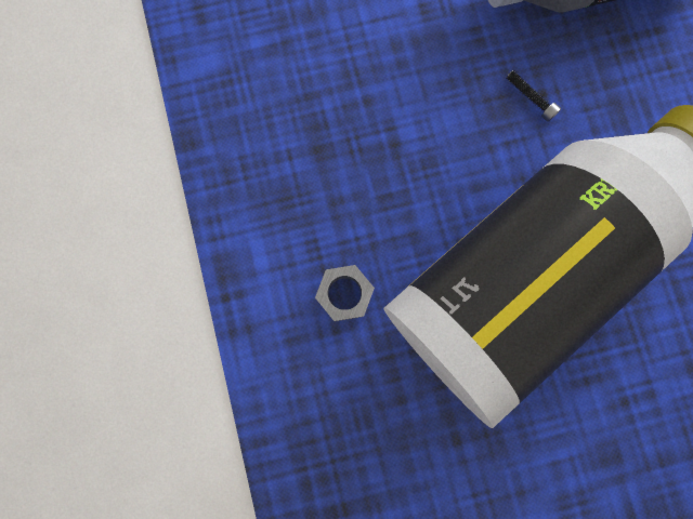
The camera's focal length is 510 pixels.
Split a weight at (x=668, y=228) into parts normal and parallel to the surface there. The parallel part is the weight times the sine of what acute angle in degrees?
29
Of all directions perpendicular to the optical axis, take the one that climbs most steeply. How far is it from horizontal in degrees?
8
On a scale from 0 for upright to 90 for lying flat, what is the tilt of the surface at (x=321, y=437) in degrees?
90
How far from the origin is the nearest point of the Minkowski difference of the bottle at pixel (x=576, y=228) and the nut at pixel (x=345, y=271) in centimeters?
1.1
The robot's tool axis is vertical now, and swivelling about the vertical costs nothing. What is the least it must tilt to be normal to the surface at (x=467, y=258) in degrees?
53
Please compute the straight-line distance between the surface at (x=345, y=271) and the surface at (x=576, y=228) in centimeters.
10.6
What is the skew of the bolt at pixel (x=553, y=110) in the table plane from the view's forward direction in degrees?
41
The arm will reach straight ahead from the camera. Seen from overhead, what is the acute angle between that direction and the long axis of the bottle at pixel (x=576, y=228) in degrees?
52
